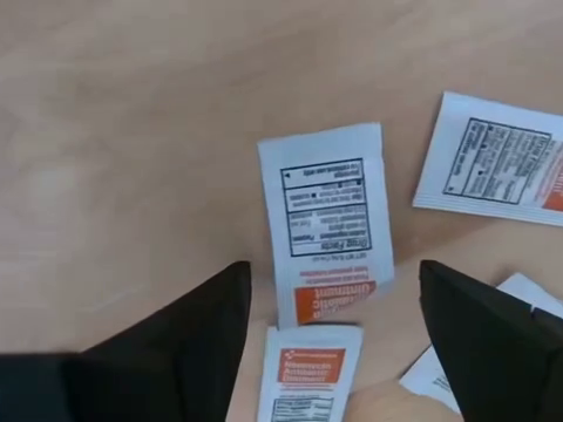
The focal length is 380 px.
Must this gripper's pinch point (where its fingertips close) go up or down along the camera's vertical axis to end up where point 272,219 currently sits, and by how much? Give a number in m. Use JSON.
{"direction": "up", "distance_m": 0.018}

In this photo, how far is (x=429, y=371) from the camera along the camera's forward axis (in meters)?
0.133

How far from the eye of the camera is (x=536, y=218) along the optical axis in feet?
0.362

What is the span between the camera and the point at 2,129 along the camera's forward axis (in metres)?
0.092

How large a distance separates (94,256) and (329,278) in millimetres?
66

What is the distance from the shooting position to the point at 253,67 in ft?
0.293

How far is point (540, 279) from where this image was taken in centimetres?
12.0

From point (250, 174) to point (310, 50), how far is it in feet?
0.110

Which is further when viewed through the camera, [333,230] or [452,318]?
[333,230]

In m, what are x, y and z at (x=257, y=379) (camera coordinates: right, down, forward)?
(-0.008, 0.058, 0.130)

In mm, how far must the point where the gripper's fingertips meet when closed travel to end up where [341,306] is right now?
10

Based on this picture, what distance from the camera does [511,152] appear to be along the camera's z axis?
101mm

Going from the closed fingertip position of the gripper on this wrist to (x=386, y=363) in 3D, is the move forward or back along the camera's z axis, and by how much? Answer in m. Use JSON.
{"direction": "forward", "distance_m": 0.022}

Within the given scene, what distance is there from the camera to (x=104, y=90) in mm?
90

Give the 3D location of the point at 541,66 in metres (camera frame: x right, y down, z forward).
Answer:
(0.066, -0.037, 0.092)

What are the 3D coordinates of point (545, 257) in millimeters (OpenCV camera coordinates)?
(85, 15, 116)

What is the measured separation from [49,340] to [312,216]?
0.088 meters

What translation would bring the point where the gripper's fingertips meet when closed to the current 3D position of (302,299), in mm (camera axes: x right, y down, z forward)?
(-10, 6, 4)

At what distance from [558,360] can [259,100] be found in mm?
78

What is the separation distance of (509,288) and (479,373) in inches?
2.21

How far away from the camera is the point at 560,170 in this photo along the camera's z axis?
0.104m

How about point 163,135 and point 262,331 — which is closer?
point 163,135

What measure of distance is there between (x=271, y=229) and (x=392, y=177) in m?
0.036

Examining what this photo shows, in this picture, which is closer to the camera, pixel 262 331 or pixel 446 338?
pixel 446 338

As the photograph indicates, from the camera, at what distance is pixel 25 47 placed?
0.281ft
